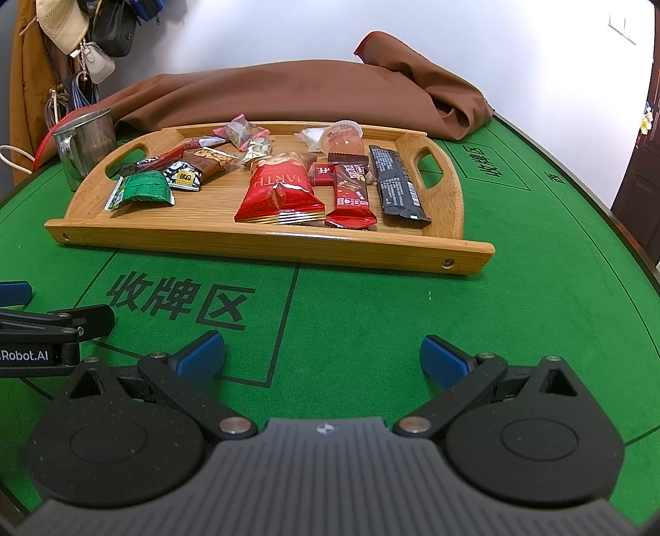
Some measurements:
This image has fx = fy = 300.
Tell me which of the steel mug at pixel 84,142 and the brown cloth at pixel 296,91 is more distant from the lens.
brown cloth
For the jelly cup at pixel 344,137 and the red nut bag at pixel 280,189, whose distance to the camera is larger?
jelly cup
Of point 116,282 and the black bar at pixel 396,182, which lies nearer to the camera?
point 116,282
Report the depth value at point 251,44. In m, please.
0.786
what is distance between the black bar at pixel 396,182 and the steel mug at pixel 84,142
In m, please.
0.361
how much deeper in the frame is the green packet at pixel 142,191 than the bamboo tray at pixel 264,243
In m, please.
0.040
